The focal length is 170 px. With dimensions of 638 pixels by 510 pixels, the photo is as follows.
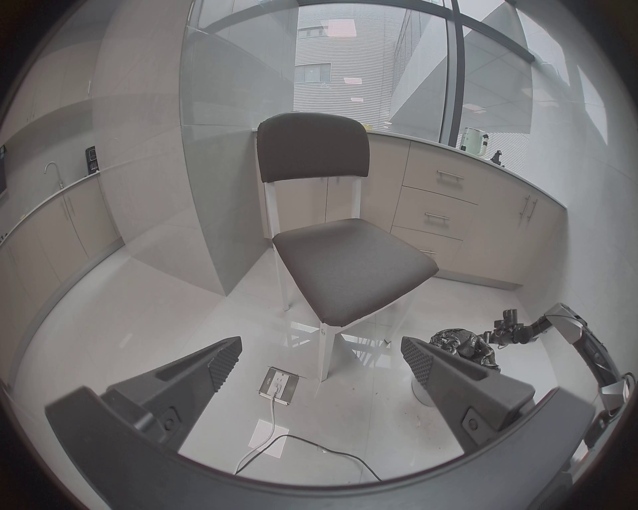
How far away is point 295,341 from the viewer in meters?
0.682

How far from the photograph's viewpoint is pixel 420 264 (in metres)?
0.411

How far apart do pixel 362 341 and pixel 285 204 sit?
832mm

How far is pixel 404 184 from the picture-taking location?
75.9 centimetres

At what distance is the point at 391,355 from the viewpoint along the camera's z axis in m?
0.634

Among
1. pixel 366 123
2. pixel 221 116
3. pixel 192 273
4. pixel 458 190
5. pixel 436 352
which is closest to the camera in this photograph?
pixel 436 352

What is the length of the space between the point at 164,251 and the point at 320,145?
38.60 inches

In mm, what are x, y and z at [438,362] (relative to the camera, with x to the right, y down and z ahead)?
(55, 49, 61)

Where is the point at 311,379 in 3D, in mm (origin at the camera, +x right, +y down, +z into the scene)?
(-25, 458, 554)

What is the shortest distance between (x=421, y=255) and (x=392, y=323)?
469 millimetres

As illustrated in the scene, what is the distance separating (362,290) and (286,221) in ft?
2.672

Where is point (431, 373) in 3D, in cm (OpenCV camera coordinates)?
(5.5, 5.7, 6.4)

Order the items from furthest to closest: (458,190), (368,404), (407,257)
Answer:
1. (458,190)
2. (368,404)
3. (407,257)

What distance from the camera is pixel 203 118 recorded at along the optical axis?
1.472 ft

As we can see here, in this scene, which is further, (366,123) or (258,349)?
(366,123)

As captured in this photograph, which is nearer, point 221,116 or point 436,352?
point 436,352

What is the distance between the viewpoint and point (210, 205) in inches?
24.56

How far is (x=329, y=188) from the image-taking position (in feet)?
2.861

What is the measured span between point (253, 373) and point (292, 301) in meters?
0.396

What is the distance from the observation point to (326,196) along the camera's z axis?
0.898m

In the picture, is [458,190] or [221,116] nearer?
[221,116]

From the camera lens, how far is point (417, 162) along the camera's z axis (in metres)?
0.683

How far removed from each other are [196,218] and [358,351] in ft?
2.776
